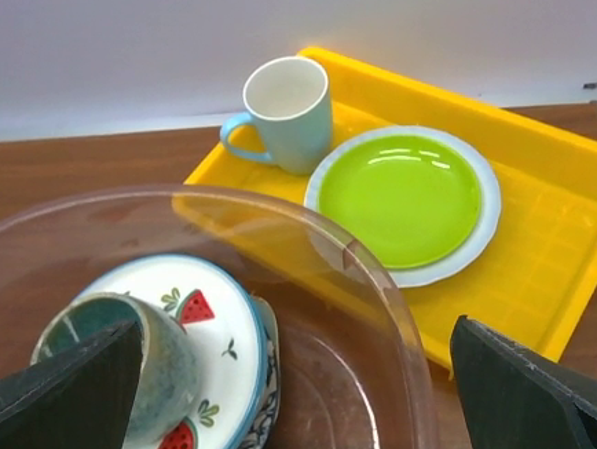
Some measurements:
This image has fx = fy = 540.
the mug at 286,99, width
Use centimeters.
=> Around 8.9 centimeters
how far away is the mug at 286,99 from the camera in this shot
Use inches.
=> Around 21.0 inches
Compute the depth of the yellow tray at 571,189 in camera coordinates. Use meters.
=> Around 0.512 meters
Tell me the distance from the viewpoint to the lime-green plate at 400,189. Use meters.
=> Around 0.520 meters
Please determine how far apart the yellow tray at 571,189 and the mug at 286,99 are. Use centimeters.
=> Around 28.7 centimeters
